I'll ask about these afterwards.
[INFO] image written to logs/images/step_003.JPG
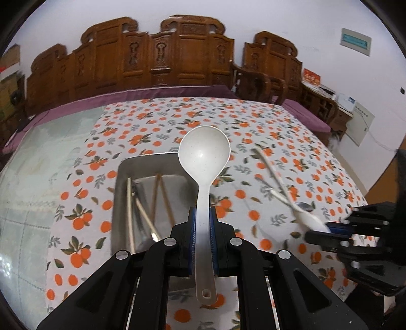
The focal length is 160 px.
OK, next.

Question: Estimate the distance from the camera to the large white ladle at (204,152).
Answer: Close to 166mm.

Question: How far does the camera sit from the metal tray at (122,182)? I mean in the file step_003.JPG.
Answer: Roughly 236mm from the viewpoint.

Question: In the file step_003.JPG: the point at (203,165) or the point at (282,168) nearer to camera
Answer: The point at (203,165) is the nearer one.

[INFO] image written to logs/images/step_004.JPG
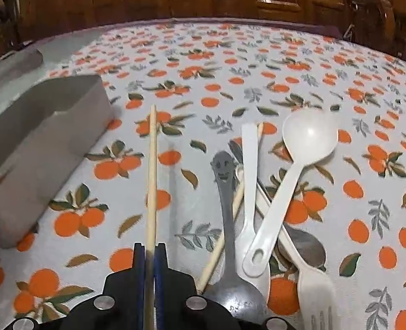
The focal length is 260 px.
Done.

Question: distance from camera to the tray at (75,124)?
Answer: Close to 225mm.

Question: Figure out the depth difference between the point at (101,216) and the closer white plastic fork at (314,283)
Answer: Looks like 65mm.

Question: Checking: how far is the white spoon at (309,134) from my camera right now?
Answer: It's roughly 228mm from the lens.

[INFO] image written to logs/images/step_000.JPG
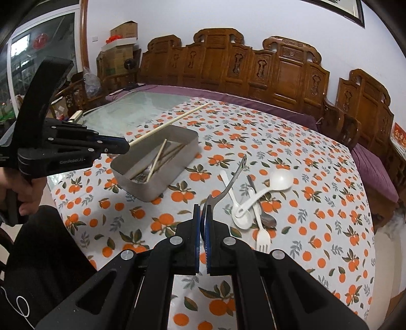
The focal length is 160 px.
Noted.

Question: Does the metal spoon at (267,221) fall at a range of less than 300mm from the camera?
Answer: Yes.

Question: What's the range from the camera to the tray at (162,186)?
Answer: It's roughly 304mm from the lens.

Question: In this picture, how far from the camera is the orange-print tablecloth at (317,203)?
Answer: About 286mm from the camera.

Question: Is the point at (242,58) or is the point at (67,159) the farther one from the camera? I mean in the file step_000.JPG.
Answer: The point at (242,58), I'd say.

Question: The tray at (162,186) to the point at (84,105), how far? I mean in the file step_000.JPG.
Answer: Close to 1541mm.

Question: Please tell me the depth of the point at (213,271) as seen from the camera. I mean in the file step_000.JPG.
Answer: The camera is 67mm from the point at (213,271).

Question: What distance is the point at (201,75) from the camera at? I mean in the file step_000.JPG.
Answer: I'd say 1339mm.

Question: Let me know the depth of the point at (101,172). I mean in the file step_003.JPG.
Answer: 283mm.

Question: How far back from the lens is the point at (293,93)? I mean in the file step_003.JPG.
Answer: Close to 1280mm.

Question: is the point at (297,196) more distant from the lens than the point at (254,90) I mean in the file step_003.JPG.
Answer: No.

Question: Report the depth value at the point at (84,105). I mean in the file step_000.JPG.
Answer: The point at (84,105) sits about 1130mm away.

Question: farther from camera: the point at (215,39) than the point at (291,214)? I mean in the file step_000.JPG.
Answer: Yes.

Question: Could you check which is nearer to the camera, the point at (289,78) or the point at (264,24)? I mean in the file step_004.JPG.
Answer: the point at (289,78)

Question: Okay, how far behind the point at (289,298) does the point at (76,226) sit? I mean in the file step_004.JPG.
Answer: The gap is 43mm.

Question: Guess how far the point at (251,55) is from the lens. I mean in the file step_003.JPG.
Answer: The point at (251,55) sits about 1045mm away.

